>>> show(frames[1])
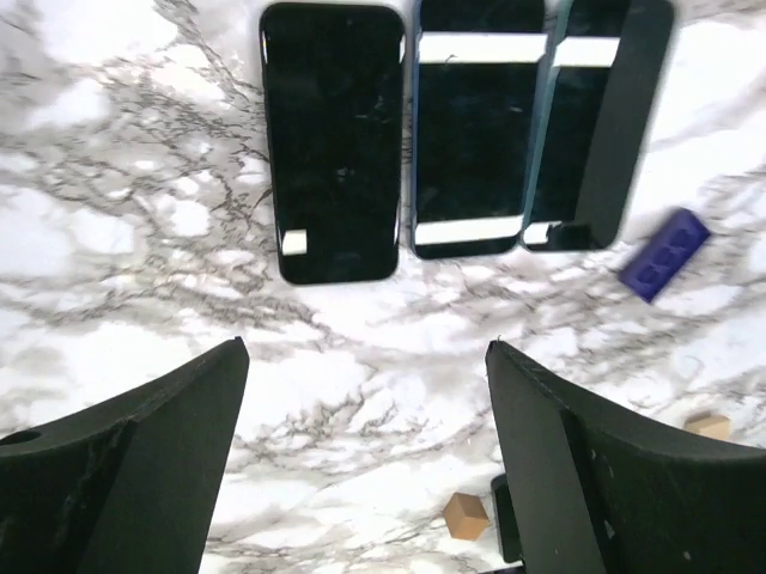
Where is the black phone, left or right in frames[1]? Right
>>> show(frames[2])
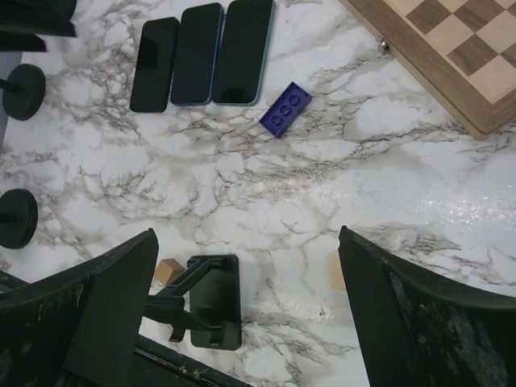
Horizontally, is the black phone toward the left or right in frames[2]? Left
